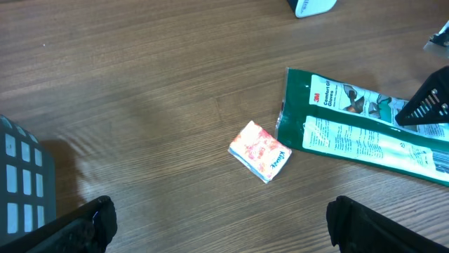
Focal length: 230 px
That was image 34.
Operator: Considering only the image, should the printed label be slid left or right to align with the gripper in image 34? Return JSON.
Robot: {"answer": "left"}
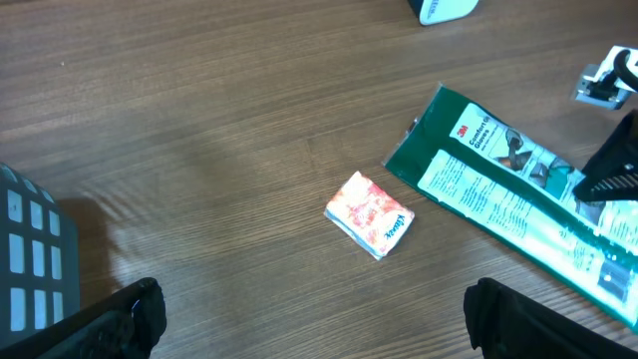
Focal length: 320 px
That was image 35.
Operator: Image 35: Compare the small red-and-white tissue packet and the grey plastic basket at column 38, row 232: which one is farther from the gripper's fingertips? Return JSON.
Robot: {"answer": "grey plastic basket"}
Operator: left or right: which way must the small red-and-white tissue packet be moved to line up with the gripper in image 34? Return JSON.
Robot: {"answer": "left"}
